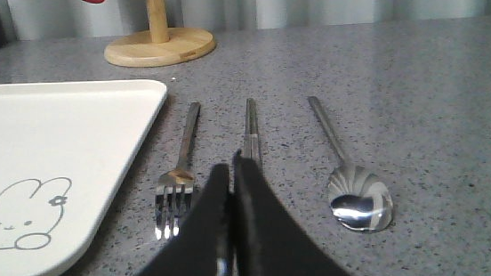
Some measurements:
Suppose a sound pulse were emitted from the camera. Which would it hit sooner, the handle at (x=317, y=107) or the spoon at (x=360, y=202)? the spoon
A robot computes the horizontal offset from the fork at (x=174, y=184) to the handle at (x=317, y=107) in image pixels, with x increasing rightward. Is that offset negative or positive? positive
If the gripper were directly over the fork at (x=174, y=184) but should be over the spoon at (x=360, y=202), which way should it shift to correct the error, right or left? right
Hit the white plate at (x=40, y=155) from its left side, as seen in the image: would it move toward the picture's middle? yes
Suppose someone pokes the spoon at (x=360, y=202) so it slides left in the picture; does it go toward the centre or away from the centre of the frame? toward the centre
